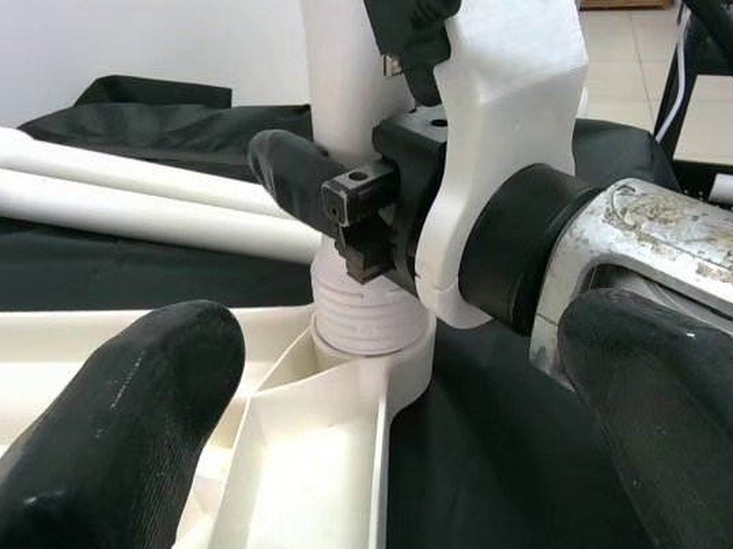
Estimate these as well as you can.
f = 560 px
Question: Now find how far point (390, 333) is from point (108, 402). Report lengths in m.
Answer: 0.154 m

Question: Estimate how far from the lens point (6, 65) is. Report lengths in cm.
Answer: 48.1 cm

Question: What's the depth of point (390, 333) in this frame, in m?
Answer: 0.212 m

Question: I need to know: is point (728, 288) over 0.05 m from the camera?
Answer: yes

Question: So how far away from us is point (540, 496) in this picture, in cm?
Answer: 19.0 cm

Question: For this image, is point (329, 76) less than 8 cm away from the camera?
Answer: no

